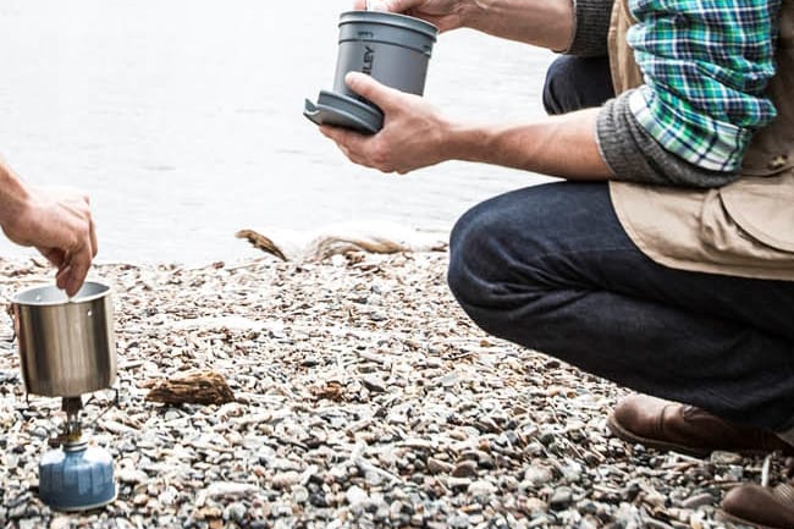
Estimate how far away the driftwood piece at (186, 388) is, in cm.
478.5
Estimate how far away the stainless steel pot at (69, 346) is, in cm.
375.2
